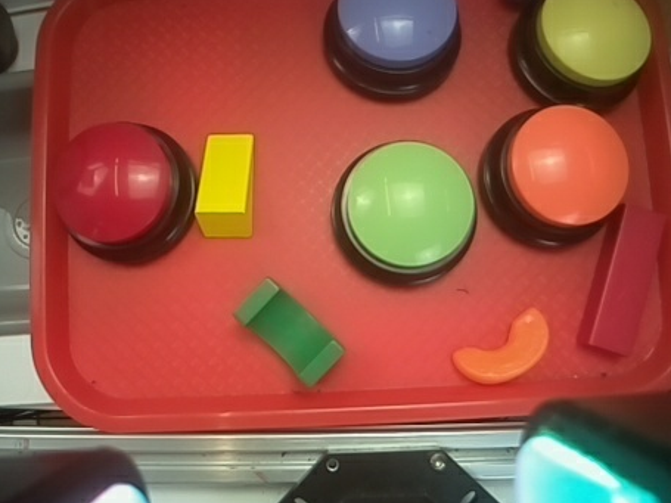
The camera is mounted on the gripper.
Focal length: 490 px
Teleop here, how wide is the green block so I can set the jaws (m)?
Somewhere near 0.029m.

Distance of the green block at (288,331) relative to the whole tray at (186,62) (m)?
Roughly 0.185m.

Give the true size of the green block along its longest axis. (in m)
0.061m, roughly.

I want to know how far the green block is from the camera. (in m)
Looks like 0.273m.

